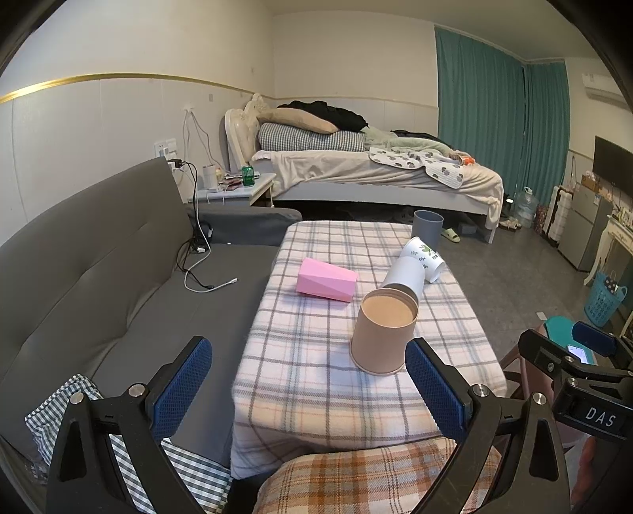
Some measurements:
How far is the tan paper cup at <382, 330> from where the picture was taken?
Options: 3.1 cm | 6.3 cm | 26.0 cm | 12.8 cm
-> 26.0 cm
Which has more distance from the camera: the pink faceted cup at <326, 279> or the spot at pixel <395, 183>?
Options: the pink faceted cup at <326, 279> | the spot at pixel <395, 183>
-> the spot at pixel <395, 183>
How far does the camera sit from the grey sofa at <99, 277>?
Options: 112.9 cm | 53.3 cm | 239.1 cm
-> 53.3 cm
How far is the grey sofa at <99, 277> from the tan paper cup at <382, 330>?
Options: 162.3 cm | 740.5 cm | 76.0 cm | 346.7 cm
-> 76.0 cm
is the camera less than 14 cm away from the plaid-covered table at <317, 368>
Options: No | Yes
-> No
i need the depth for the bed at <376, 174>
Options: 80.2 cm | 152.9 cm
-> 152.9 cm
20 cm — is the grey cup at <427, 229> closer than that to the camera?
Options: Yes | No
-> No
